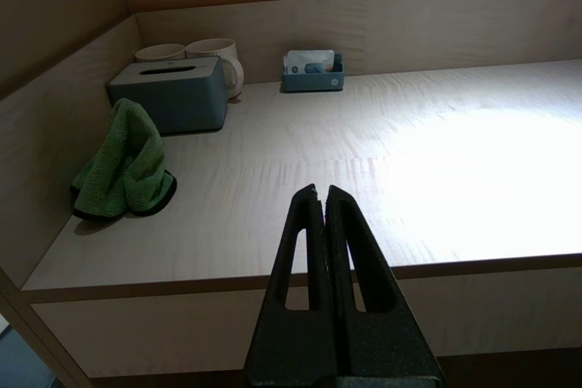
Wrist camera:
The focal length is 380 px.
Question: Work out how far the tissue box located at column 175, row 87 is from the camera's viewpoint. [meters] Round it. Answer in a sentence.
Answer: It's roughly 0.55 m from the lens.

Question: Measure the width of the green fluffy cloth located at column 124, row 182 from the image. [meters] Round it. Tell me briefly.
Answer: Close to 0.10 m.

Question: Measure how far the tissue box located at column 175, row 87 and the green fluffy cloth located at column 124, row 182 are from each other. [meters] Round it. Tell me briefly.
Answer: roughly 0.19 m

